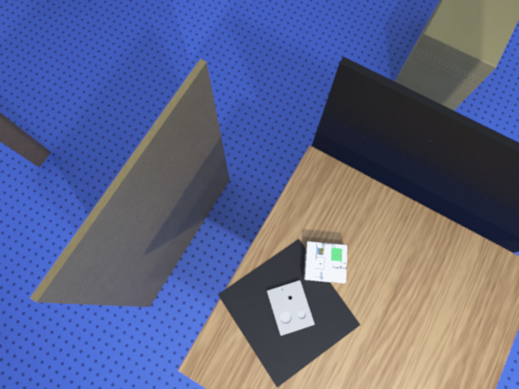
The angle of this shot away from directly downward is 16°.
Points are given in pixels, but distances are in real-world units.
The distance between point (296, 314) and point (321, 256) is 0.161 m.
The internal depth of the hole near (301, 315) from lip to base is 0.004 m.
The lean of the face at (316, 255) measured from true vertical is 90°.
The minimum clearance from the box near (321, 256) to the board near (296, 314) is 0.011 m.
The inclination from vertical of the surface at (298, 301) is 90°.
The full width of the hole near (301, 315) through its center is 0.020 m.
